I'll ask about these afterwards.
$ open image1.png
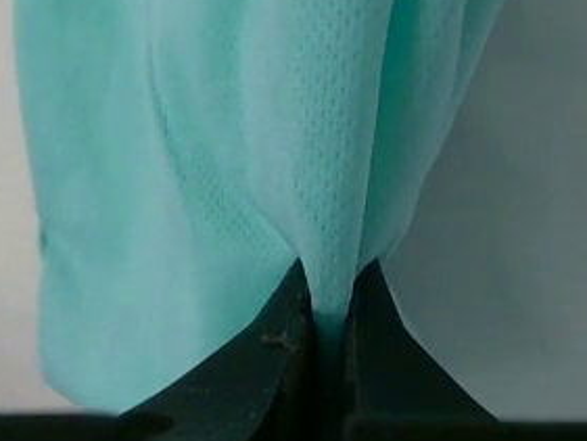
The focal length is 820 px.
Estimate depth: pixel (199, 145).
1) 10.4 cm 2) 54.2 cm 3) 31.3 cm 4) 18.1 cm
4
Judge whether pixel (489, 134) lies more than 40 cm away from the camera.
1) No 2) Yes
1
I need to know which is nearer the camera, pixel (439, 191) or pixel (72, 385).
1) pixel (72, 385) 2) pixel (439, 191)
2
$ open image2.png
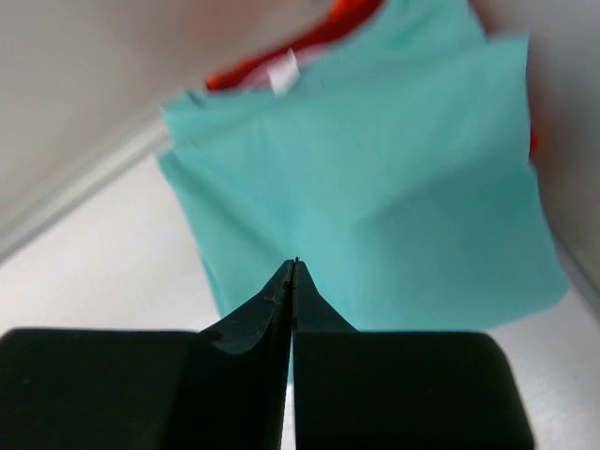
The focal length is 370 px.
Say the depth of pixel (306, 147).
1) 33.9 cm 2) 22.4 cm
2
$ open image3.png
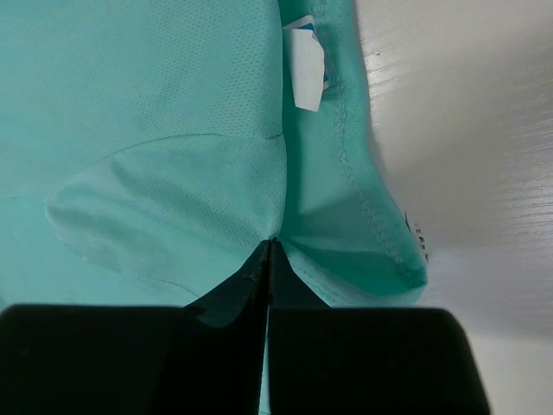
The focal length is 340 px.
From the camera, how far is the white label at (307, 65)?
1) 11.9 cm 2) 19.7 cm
1
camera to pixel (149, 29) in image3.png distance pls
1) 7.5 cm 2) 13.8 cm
2
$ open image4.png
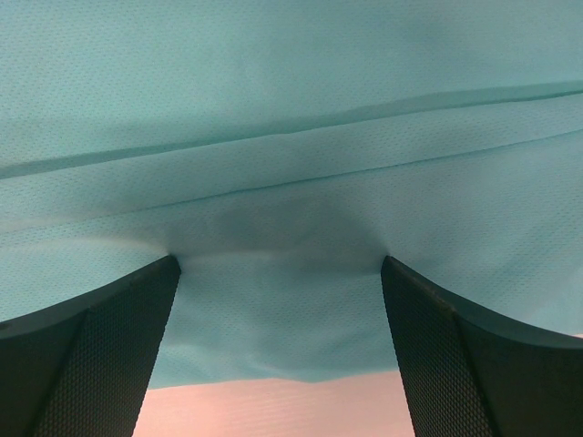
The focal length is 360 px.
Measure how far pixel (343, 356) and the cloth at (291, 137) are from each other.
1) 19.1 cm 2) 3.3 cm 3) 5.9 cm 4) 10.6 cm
4
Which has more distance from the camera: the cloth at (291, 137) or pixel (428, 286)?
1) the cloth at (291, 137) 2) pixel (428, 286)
1
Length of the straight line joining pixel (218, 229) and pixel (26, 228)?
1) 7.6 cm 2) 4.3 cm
1
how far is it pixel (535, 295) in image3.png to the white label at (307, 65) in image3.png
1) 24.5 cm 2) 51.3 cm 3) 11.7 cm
3
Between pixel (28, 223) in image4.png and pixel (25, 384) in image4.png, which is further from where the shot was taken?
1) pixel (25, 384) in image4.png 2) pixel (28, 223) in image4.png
2
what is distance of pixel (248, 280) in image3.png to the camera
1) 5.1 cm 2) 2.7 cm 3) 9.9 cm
3
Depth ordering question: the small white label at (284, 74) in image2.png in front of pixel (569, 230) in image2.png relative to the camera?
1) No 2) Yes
2
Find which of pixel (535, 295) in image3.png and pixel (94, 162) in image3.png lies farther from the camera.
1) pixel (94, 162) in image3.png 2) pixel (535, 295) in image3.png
1
